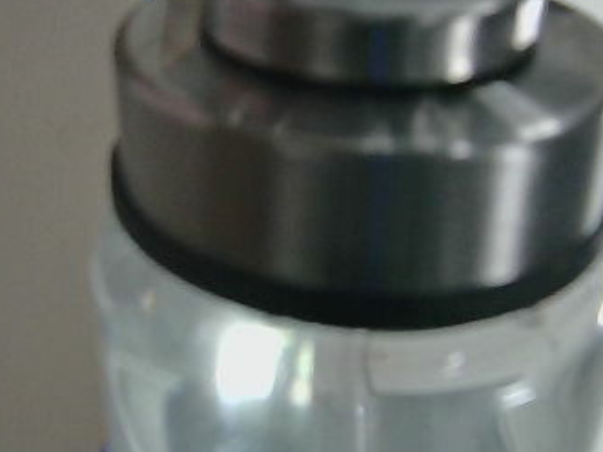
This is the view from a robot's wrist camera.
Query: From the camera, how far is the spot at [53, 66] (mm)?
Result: 463
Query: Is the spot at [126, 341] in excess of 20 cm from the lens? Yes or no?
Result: yes
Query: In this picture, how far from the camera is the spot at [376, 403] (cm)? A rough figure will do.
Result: 26
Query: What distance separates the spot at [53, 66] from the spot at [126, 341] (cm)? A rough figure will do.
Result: 23
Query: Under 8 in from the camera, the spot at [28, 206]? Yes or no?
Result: no
